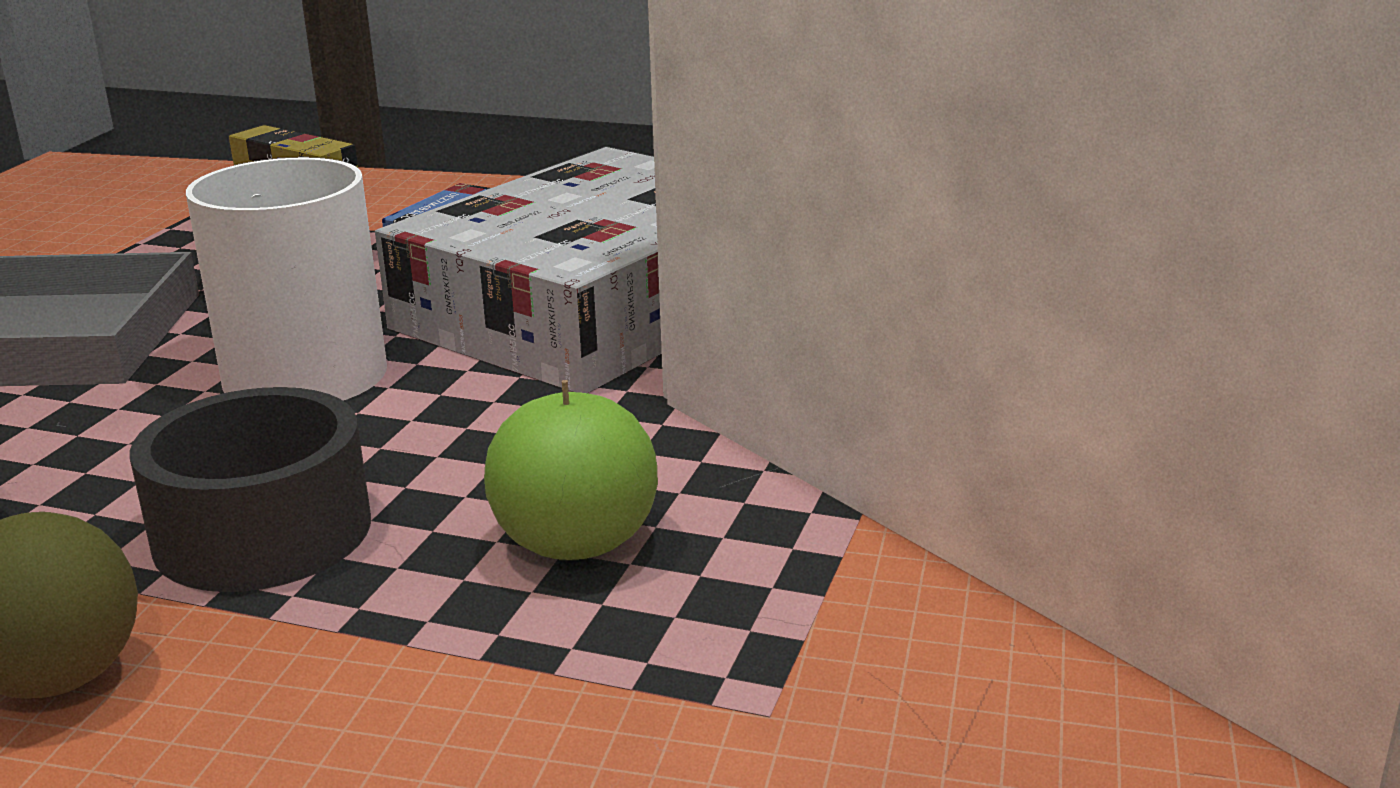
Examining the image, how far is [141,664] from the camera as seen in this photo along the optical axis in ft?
1.78

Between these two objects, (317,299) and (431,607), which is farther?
(317,299)

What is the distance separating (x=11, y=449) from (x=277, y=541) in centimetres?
20.9

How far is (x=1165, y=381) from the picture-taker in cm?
47.7

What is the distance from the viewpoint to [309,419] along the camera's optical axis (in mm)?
639

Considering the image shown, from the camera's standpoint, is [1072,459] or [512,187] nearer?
[1072,459]

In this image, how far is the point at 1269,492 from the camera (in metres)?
0.46

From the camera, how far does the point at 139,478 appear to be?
22.77 inches

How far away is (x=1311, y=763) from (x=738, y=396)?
29.9 cm

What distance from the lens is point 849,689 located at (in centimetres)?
51.8

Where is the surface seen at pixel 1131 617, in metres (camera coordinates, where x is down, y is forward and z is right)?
(0.081, 0.519, 0.156)

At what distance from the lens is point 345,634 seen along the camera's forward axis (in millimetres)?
556

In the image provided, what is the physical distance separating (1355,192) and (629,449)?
0.929 ft

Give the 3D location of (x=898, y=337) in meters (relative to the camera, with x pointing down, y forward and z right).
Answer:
(-0.023, 0.575, 0.080)

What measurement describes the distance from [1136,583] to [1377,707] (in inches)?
3.56

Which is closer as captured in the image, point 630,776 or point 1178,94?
point 1178,94

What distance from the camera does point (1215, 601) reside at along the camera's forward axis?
487mm
